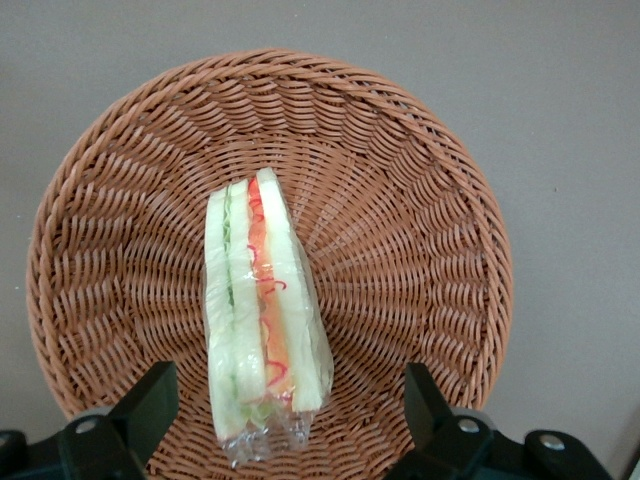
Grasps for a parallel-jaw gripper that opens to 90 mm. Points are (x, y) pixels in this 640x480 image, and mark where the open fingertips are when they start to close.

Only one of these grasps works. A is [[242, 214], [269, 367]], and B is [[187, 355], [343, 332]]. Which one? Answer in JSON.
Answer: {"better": "B", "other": "finger_hits_object"}

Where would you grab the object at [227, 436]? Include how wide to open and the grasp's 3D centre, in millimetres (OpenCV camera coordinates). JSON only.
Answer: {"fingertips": [[184, 323], [327, 282]], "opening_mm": 77, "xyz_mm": [-35, 30, 200]}

